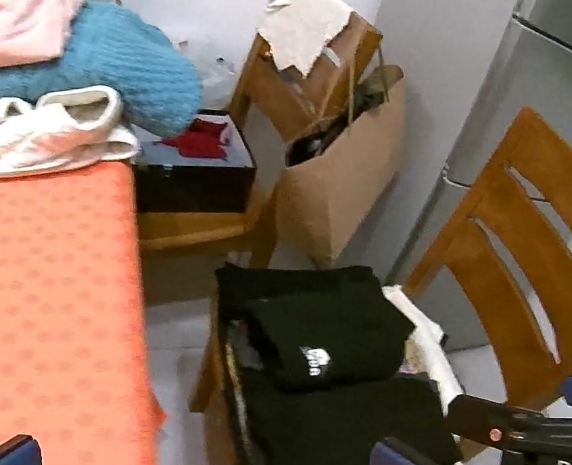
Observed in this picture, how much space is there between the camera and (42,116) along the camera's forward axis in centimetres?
45.7

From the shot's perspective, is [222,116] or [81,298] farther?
[222,116]

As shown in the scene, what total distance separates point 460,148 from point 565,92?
0.28 meters

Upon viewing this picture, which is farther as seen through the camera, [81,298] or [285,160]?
[285,160]

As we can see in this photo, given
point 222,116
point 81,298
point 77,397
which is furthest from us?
point 222,116

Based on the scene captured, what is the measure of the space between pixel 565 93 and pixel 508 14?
217mm

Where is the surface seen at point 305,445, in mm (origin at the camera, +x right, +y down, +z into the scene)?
(30, 273, 620)

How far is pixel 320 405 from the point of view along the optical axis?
2.180 feet

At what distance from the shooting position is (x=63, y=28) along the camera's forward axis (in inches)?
18.92

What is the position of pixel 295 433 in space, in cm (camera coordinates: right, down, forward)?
(1.6, 26.0, 62.9)

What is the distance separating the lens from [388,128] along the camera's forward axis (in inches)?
40.27

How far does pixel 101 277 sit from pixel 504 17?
882 mm

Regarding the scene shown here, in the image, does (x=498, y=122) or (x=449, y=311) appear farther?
(x=449, y=311)

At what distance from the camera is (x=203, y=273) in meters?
1.38

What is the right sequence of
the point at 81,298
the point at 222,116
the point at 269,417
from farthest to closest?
the point at 222,116, the point at 269,417, the point at 81,298

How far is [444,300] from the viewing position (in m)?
1.28

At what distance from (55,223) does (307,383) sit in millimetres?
393

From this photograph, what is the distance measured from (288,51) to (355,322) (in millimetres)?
652

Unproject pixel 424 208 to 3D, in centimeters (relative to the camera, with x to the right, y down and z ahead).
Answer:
(31.8, -6.2, 114.2)

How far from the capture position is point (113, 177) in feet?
1.72

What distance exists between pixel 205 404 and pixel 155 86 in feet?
2.77

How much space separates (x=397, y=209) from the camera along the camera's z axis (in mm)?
1242

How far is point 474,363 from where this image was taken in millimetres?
1529
